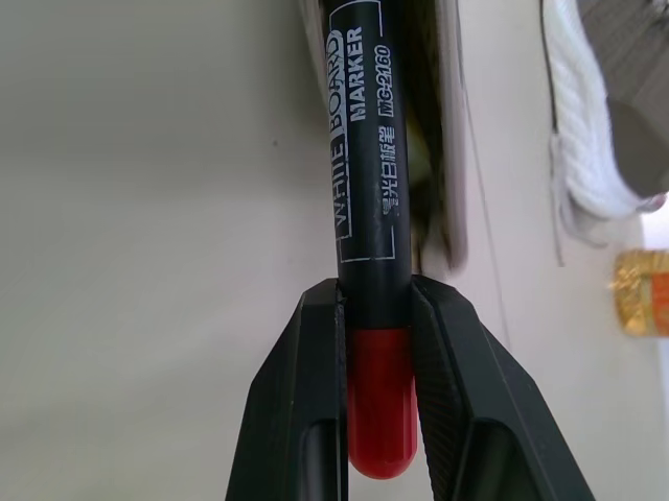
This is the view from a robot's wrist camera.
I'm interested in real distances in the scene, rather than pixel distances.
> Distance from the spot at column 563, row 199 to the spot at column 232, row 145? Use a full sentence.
The distance of the spot at column 232, row 145 from the spot at column 563, row 199 is about 12 in.
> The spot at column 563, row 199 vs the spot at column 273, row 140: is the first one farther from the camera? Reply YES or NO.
YES
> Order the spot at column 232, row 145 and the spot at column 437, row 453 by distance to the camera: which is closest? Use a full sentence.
Looking at the spot at column 232, row 145 and the spot at column 437, row 453, the camera sits closer to the spot at column 437, row 453.
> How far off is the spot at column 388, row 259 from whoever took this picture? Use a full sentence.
From the lens, the spot at column 388, row 259 is about 4 in away.
